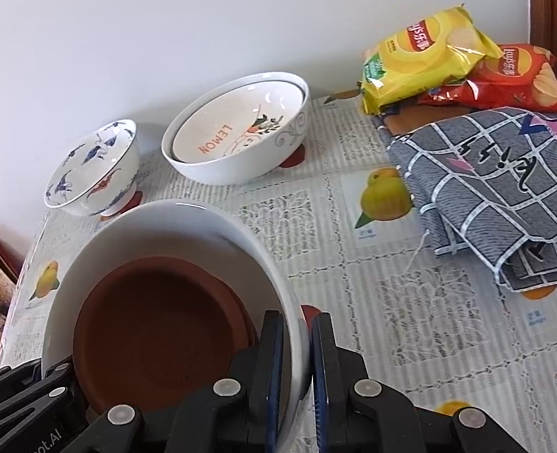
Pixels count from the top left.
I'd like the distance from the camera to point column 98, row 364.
115 mm.
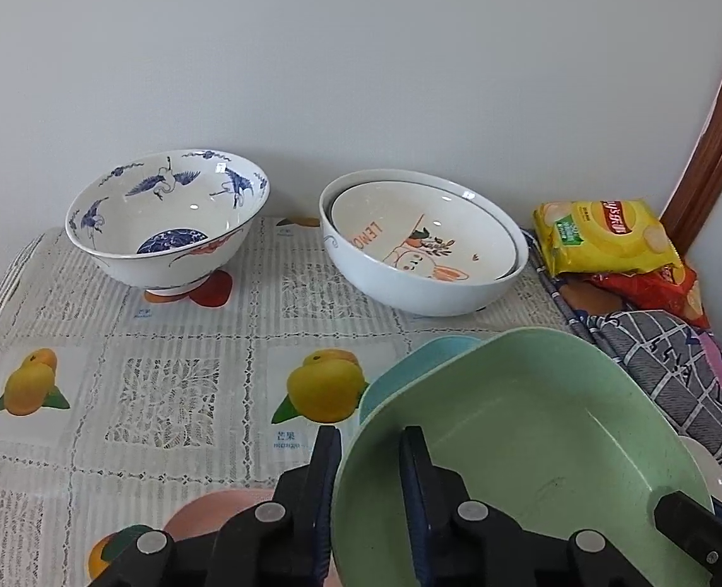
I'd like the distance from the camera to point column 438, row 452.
127 mm.
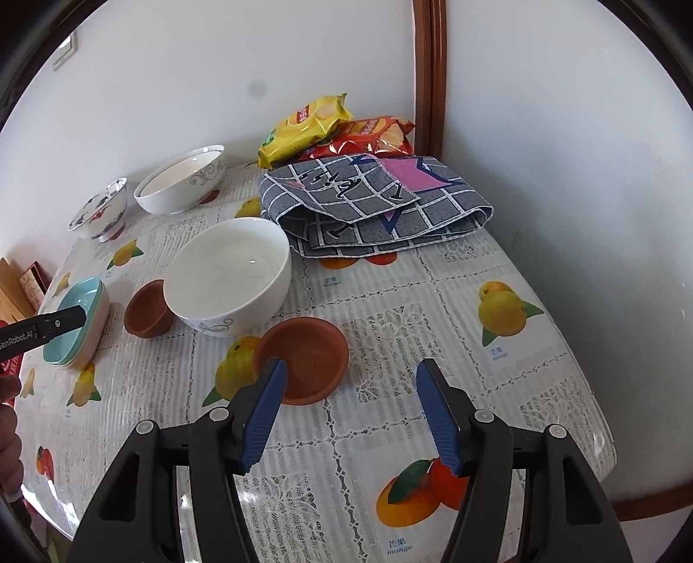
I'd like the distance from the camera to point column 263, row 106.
433 mm.
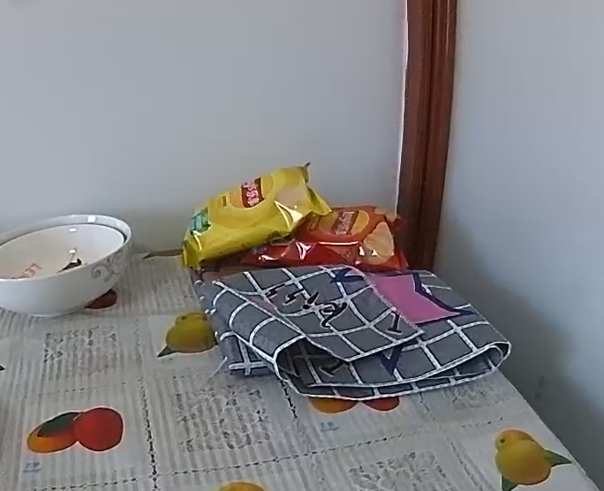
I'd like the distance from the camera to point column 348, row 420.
444 mm.
